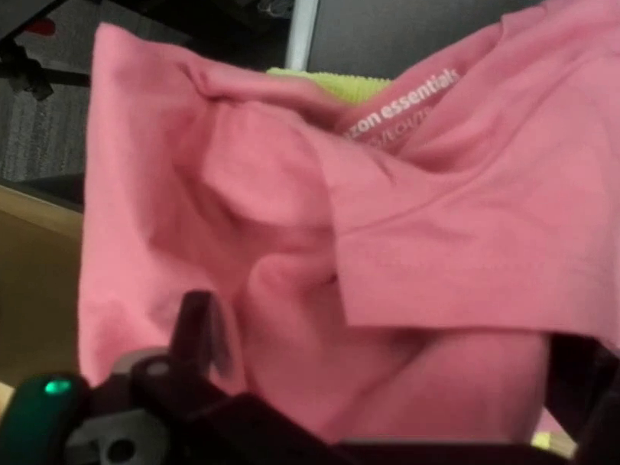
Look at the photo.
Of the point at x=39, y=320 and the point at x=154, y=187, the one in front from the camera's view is the point at x=154, y=187.
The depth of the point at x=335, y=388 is 0.138m.
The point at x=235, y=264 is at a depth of 0.147m.
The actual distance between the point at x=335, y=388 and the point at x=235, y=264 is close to 0.041m.
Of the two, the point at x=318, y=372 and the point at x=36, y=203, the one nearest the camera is the point at x=318, y=372.
